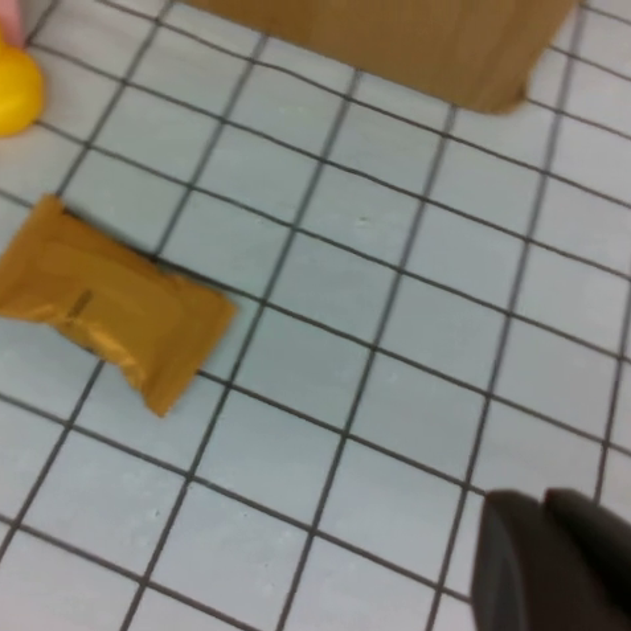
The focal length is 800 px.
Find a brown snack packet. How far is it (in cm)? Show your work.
Pixel: (64, 277)
Edges: (8, 248), (202, 362)
Size in the image = √((202 - 8)² + (362 - 248)²) = 225 px
True size ≈ 8.7 cm
Distance = focal length × true size / size in the image = 800 × 8.7 / 225 = 30.9 cm
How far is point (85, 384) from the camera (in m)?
0.304
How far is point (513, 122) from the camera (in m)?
0.387
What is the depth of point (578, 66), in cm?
40.8
